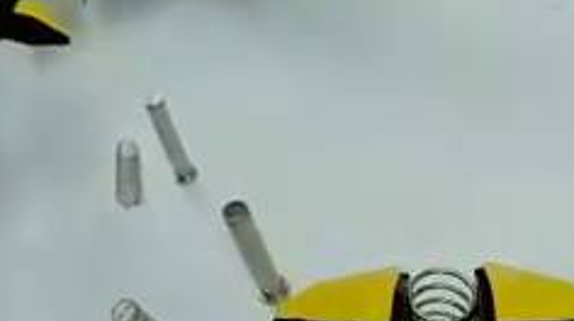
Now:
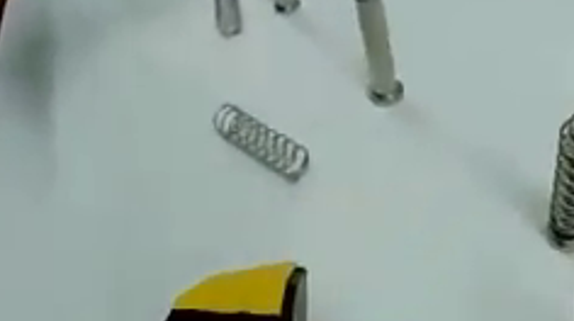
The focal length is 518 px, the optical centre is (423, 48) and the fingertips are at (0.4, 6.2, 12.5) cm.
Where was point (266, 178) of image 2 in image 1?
out of view
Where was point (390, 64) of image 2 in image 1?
[271, 272]
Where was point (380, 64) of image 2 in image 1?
[261, 273]
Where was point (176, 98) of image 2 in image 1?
[81, 275]
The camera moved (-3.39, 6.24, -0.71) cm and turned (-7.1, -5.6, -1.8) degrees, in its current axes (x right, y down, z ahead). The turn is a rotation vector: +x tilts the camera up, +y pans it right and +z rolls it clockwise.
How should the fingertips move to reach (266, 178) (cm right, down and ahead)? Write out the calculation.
Match in image 1: out of view, so can't triangulate
Estimated depth ≈ 20.6 cm
Right of the camera ≈ -6.6 cm
Down from the camera ≈ 5.5 cm
Offset = (right, down, depth) - fingertips = (-6.6, 5.5, 20.6) - (0.4, 6.2, 12.5) = (-7.0, -0.7, 8.1) cm
Between the fingers? no
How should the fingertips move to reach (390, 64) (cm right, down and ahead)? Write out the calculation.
Match in image 1: (271, 272)
Lens distortion: too large to triangulate
Estimated depth ≈ 23.0 cm
Right of the camera = (x - centre x) × depth / focal length = (390 - 423) × 23.0 / 518 = -1.5 cm
Down from the camera = (y - centre y) × depth / focal length = (64 - 48) × 23.0 / 518 = 0.7 cm
Offset = (right, down, depth) - fingertips = (-1.5, 0.7, 23.0) - (0.4, 6.2, 12.5) = (-1.9, -5.5, 10.5) cm
Between the fingers? no
